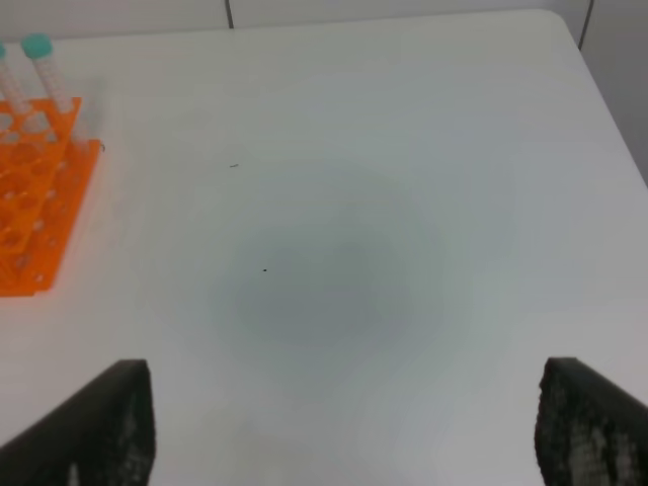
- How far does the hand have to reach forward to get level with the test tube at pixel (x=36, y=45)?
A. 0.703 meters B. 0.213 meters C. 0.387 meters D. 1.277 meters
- C
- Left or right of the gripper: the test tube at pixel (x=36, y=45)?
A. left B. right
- A
